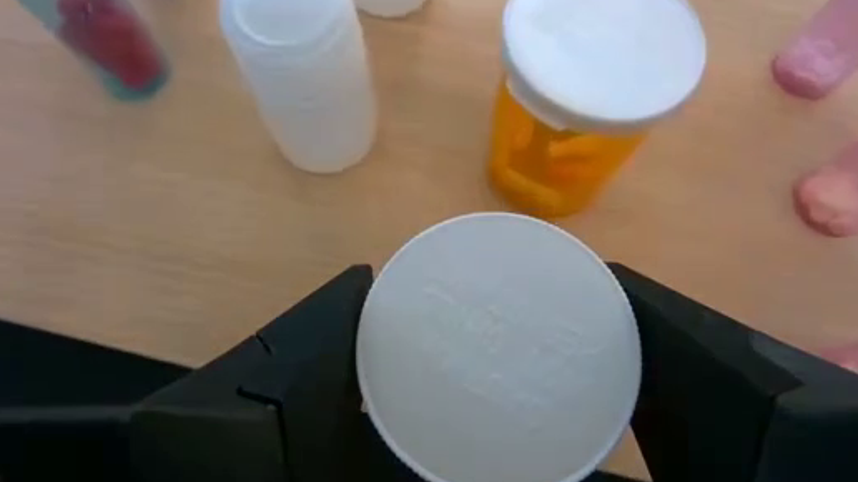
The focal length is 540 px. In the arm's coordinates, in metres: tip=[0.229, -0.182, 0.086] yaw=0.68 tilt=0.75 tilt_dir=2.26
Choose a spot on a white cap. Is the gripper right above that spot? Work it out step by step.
White cap: pixel (498, 354)
Where the gripper would land: (499, 295)
Gap right in the picture ≈ -0.003 m
Gap up in the picture ≈ -0.015 m
Picture right, in the arm's axes = (cos(yaw), sin(yaw)) = (cos(0.68), sin(0.68)) = (0.778, 0.629)
Picture up, in the arm's axes = (-sin(yaw), cos(yaw)) = (-0.629, 0.778)
Move = gap right · picture right + gap up · picture up = -0.003 · (0.778, 0.629) + (-0.015) · (-0.629, 0.778) = (0.007, -0.014) m
Goal = tip + move = (0.229, -0.182) + (0.007, -0.014) = (0.236, -0.196) m
Distance to move = √(0.007² + (-0.014)²) = 0.016 m
Lined up (within 0.02 m)? 0.016 < 0.02, so yes
